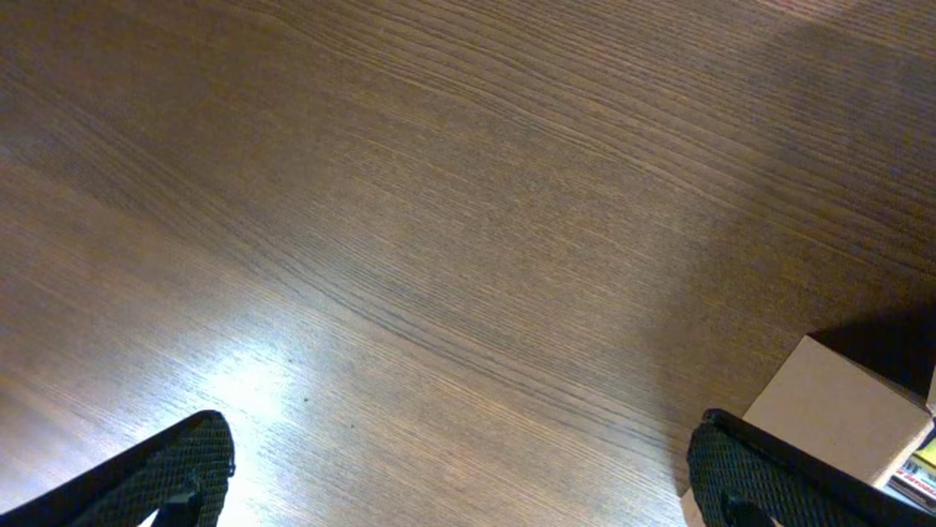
The gap from the gripper tips to the box @ (829,407) is around 224 mm.
